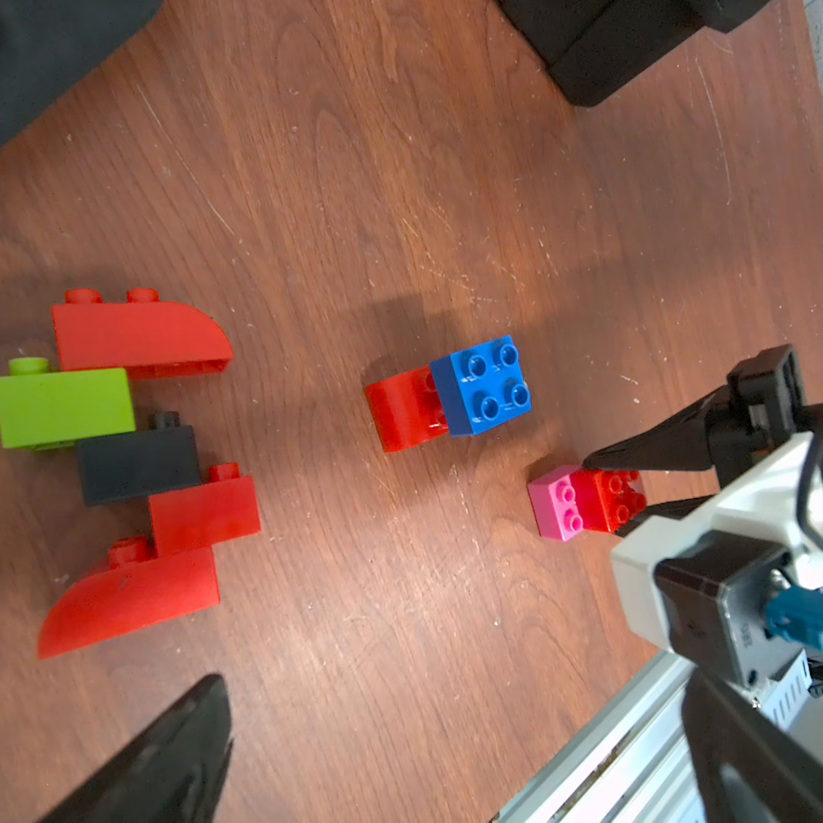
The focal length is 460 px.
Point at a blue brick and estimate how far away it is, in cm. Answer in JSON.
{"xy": [478, 375], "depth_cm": 18.2}
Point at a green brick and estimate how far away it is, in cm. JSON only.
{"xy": [53, 407], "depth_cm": 13.5}
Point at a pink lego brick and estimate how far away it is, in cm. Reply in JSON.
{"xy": [551, 490], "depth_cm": 25.6}
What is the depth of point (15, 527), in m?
0.153
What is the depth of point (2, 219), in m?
0.156
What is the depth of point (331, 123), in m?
0.220
